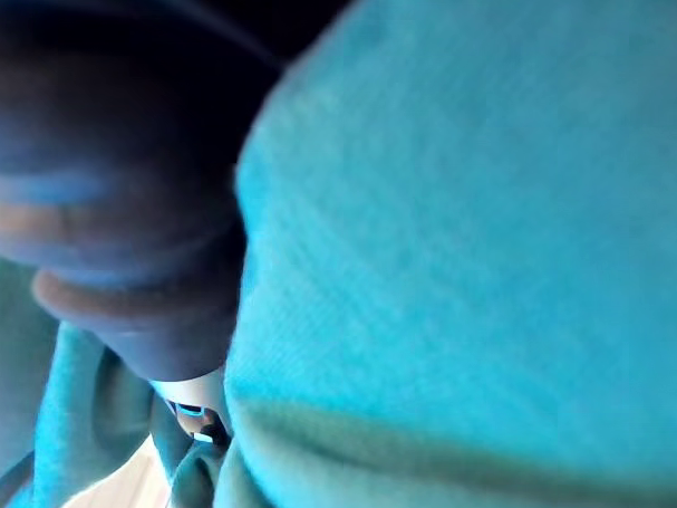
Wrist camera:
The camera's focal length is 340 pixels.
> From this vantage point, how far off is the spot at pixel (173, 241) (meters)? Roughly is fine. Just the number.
0.07
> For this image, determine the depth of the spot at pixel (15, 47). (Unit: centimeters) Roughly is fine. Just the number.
3
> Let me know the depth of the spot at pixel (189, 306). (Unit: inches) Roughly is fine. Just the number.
3
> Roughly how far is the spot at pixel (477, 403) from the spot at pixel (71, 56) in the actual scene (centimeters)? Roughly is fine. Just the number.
6
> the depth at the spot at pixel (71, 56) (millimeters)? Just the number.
36
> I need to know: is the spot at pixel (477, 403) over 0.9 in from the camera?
Yes.
